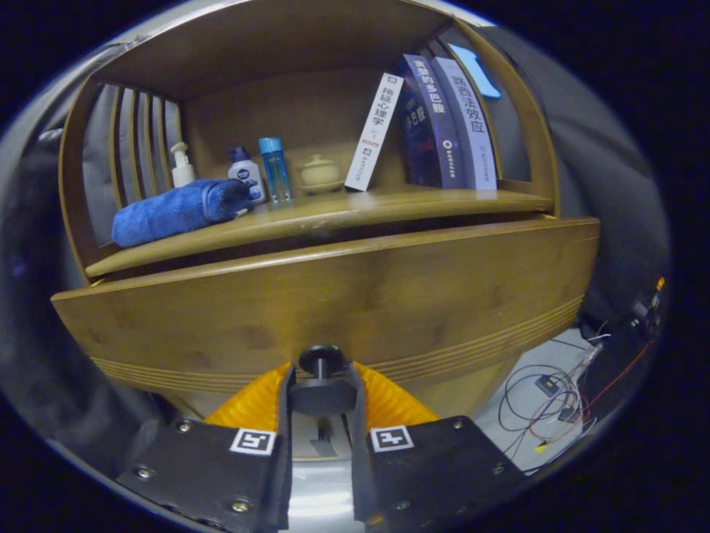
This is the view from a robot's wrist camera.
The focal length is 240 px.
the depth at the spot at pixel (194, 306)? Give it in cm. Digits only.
11.8
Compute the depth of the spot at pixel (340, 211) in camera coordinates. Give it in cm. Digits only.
17.5
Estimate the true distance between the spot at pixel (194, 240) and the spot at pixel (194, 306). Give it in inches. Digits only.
3.1
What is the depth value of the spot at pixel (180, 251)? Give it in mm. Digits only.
161
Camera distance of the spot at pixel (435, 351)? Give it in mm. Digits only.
163
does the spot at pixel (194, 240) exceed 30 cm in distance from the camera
No
